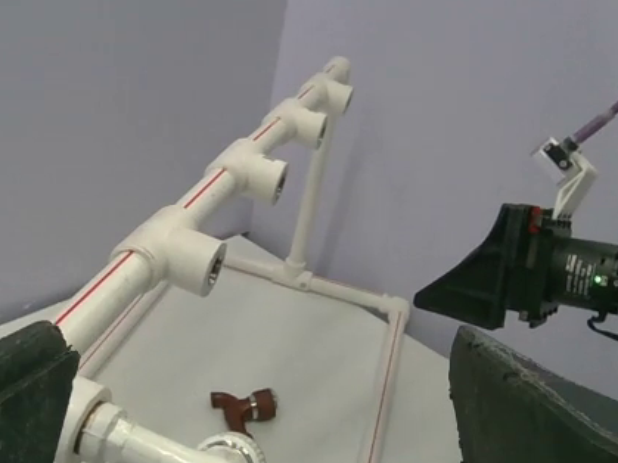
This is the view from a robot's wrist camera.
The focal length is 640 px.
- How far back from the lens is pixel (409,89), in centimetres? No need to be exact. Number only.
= 98
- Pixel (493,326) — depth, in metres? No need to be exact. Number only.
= 0.54
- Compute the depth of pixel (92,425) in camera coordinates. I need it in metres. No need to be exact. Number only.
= 0.26
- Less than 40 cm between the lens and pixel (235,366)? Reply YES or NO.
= NO
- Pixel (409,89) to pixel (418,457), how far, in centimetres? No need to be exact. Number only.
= 53
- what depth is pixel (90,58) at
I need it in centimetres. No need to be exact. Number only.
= 82
